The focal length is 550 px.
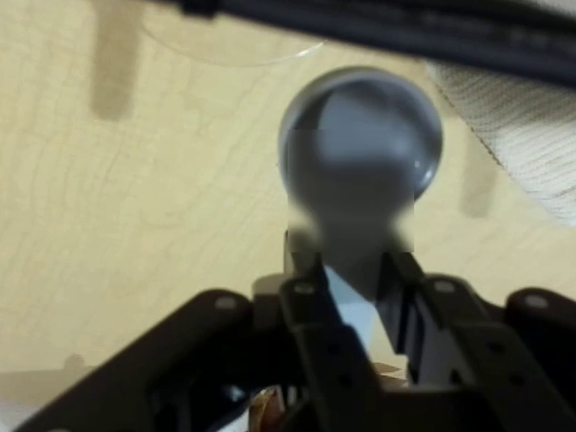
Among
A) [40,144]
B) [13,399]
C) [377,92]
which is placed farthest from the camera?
[13,399]

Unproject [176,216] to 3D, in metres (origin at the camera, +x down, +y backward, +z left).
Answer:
(0.001, -0.383, 0.079)

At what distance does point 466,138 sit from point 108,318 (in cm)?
38.3

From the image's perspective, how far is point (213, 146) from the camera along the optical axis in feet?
1.058

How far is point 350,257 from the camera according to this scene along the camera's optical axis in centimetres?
16.3

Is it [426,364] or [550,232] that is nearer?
[426,364]

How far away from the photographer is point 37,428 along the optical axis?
3.24 inches

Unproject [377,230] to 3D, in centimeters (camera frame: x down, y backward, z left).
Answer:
(0.4, -16.2, -2.6)

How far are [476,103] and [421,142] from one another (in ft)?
0.457

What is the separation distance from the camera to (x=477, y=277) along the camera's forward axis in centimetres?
45.0

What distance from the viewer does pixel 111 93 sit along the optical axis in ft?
0.952

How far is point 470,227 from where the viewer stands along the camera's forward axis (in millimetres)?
392

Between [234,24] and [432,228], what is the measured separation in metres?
0.211

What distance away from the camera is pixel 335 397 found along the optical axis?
8.5cm

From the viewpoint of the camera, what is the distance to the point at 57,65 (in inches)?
10.81

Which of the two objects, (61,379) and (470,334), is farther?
(61,379)

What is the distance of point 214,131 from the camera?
1.027ft

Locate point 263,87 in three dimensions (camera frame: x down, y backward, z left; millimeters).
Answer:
(-67, -285, 13)

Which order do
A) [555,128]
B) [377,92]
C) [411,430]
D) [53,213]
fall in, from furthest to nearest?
[53,213] → [555,128] → [377,92] → [411,430]

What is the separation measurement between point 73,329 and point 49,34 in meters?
0.382

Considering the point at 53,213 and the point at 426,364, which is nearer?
the point at 426,364

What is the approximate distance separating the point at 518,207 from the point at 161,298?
0.302 meters

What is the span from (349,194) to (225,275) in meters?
0.308
